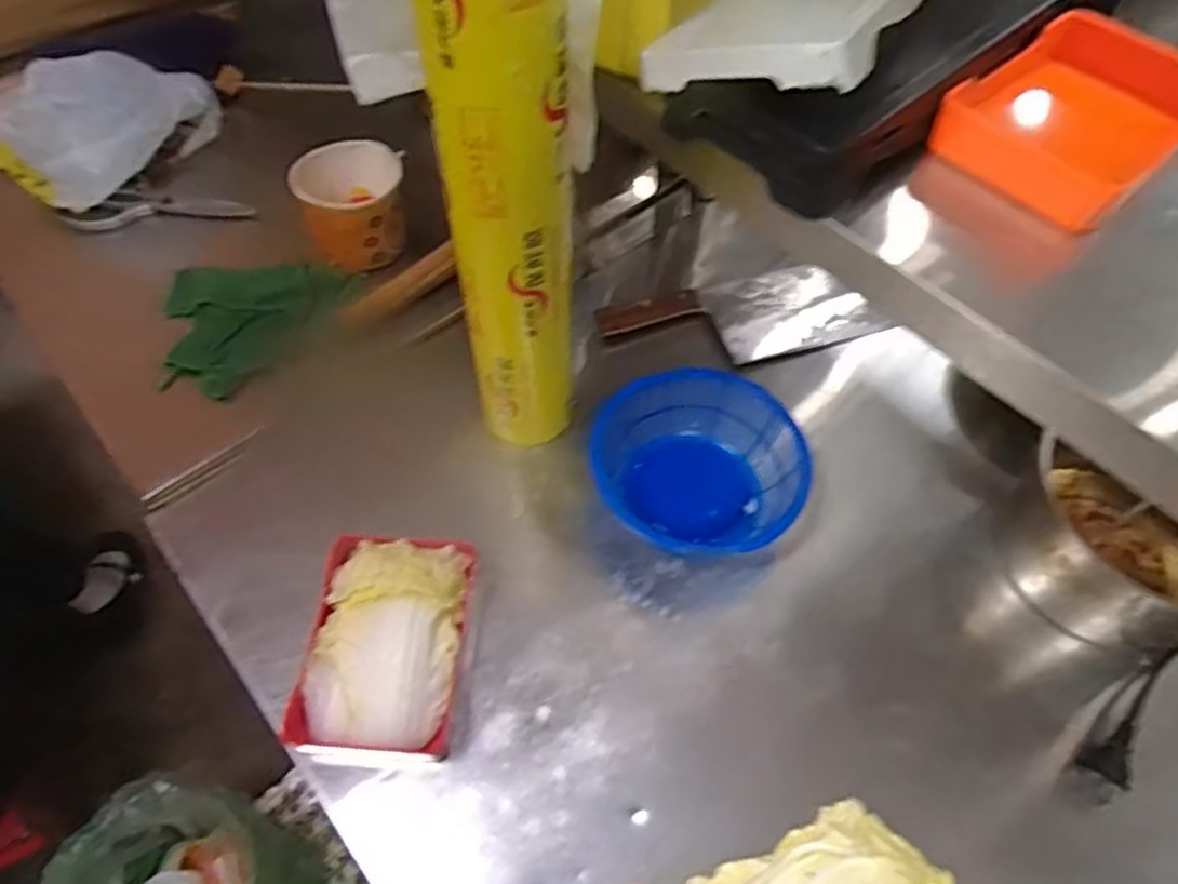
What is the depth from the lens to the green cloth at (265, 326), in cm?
73.9
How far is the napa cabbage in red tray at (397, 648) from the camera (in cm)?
57.2
